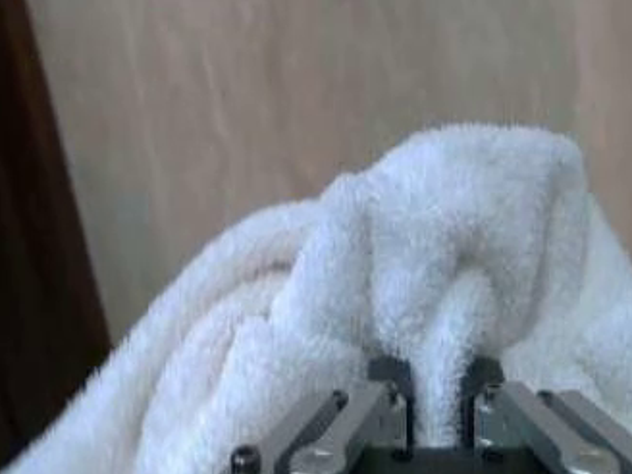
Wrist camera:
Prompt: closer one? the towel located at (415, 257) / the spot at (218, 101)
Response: The towel located at (415, 257).

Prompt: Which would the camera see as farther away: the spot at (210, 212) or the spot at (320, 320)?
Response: That's the spot at (210, 212).

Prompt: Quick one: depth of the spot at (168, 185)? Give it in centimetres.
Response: Its depth is about 48.6cm.

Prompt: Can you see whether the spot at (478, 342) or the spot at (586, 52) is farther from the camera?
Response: The spot at (586, 52) is the farther one.

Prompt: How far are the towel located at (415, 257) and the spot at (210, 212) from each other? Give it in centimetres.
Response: 29.8cm

